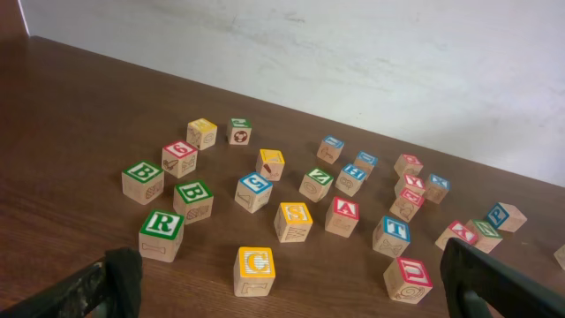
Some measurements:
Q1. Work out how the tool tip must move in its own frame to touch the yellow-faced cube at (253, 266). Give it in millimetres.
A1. 24 millimetres left, then 114 millimetres down, then 105 millimetres forward

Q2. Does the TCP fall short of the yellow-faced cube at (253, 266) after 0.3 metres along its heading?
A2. No

